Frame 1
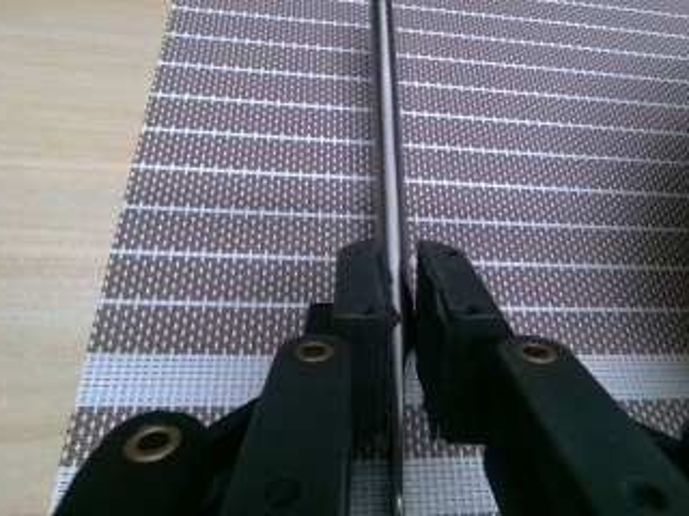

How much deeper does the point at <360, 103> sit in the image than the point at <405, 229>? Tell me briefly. Roughly 0.037 m.
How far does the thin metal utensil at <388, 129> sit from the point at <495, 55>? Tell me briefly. ~0.076 m
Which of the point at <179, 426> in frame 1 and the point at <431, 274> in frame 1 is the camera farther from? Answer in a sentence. That's the point at <431, 274> in frame 1.
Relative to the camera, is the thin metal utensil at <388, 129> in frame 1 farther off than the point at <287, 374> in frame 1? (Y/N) Y
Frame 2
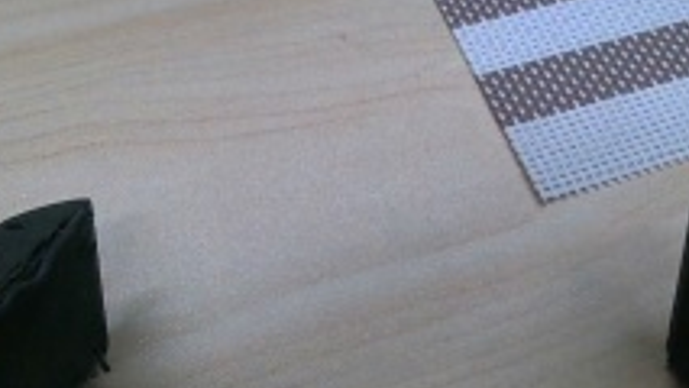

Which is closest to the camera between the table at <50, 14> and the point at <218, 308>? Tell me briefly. The point at <218, 308>, by the look of it.
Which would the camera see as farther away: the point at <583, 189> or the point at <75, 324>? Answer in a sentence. The point at <583, 189> is the more distant one.
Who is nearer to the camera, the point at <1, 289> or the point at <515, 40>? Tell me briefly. Closer: the point at <1, 289>
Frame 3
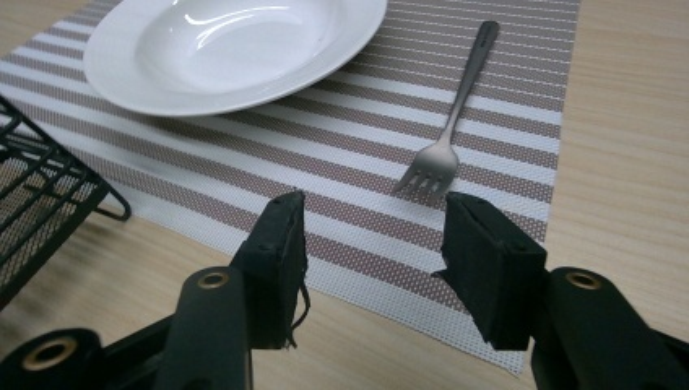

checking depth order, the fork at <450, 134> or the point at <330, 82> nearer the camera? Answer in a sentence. The nearer one is the fork at <450, 134>.
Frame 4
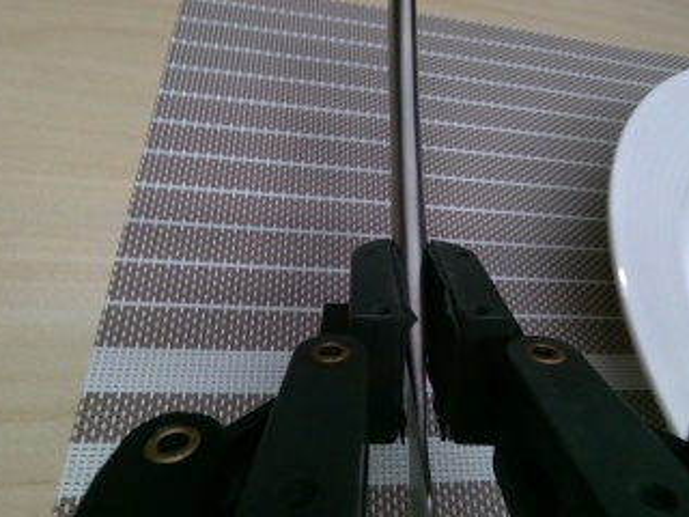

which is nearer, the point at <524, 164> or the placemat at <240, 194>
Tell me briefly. Going with the placemat at <240, 194>.
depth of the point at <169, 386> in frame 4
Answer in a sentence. That's 0.120 m.
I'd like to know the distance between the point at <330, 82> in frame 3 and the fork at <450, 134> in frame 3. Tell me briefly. roughly 0.094 m
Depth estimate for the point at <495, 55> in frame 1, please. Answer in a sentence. The point at <495, 55> in frame 1 sits about 0.162 m away.
